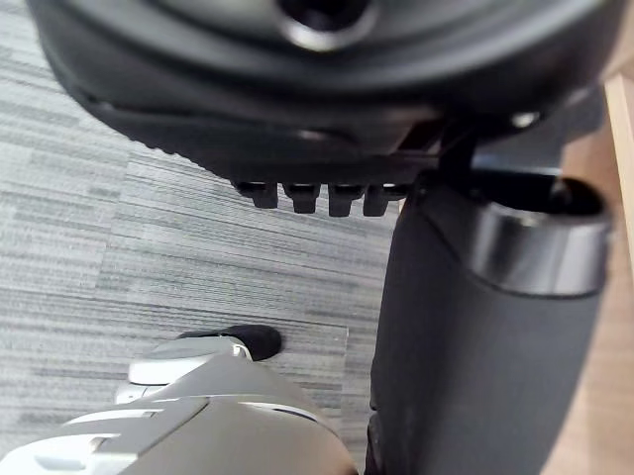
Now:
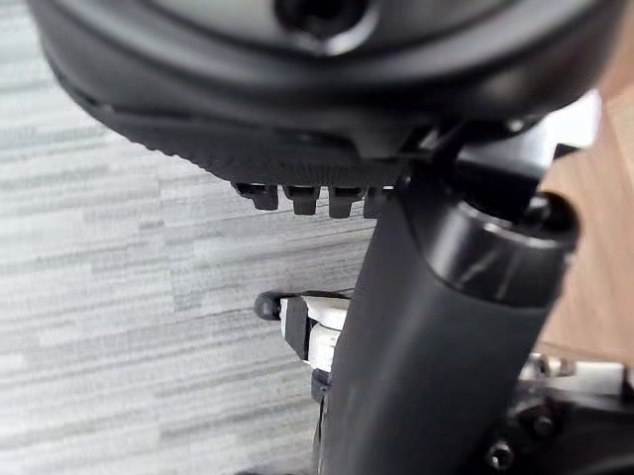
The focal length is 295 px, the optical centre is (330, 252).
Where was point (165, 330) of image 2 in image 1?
[75, 304]
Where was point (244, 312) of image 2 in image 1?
[173, 310]
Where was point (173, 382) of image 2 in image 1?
[62, 364]
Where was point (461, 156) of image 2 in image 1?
moved
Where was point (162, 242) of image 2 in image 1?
[110, 214]
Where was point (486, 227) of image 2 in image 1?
moved
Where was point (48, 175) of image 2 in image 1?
[9, 101]
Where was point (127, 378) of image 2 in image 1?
[9, 345]
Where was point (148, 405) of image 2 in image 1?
[22, 382]
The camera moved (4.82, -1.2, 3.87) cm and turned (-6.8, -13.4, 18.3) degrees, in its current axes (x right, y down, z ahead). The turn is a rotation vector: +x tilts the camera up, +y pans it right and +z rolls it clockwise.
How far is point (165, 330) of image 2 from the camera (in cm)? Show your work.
In image 1: (75, 304)
Lens distortion: small
With the camera's turn undone = (75, 304) rotated by (6.8, 13.4, -18.3) degrees = (198, 319)
Disparity in x = 198 − 165 = 33 px
Pixels from centre = 198 − 330 = -132 px
Depth = (focal length × move right − pixels from centre × move ahead) / disparity = (295 × 4.82 − (-132) × 3.87) / 33 = (1421.9 − (-510.84)) / 33 = 1932.74 / 33 = 58.6 cm
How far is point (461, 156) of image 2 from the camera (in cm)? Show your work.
In image 1: it moved, so can't triangulate
Depth ≈ 5.1 cm
